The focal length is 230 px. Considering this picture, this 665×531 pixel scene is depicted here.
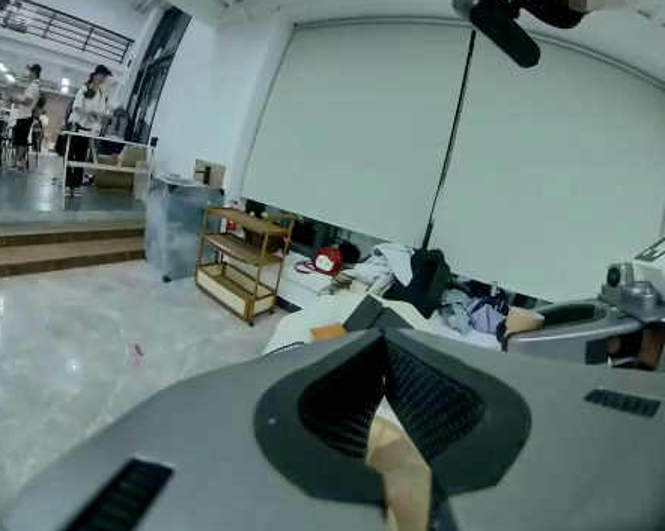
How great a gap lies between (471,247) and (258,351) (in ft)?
4.799

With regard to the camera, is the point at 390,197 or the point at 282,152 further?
the point at 282,152

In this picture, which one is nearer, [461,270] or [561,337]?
[561,337]

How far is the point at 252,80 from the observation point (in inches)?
63.58

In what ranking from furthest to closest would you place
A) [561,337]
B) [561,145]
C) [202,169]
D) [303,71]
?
[202,169] > [303,71] > [561,145] > [561,337]

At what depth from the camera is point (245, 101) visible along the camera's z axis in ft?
5.504

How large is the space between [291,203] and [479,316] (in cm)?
160.7

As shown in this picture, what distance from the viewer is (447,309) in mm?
1324

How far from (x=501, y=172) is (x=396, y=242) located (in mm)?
859

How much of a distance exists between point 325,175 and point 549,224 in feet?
5.321

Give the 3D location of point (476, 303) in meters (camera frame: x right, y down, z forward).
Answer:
(0.869, 0.265, 1.244)

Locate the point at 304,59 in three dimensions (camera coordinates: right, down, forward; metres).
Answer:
(-0.335, -1.800, 1.541)

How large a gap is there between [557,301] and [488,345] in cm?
57.3

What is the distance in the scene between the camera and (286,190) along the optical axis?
1.835 m

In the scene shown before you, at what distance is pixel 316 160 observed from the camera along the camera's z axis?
1664mm

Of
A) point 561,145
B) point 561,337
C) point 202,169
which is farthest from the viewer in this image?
point 202,169

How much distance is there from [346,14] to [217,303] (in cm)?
259.7

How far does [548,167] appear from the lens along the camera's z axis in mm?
927

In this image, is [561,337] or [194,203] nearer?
[561,337]

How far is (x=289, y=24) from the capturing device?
1.468m

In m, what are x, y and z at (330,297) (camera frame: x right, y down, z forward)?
(-0.015, 0.192, 1.405)

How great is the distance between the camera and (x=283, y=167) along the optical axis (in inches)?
71.10

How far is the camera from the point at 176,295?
64.28 inches
